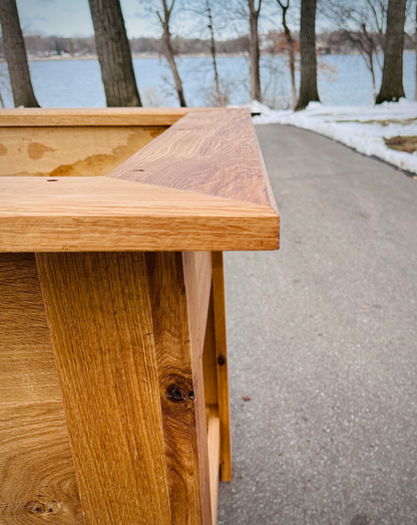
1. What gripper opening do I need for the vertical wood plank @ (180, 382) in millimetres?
84mm.
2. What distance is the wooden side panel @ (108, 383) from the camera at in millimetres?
1159mm.
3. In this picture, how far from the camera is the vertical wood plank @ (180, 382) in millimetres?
1169mm.
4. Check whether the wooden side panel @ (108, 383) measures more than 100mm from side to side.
Yes.
